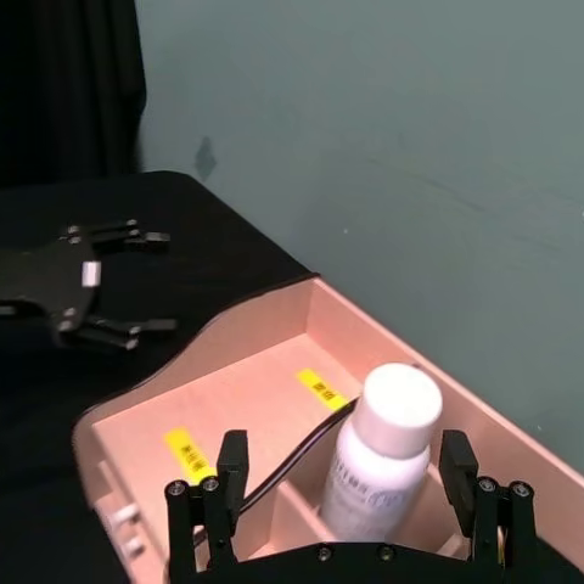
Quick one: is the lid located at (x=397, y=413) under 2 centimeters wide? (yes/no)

no

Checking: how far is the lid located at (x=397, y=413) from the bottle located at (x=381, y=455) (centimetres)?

~2.3 centimeters

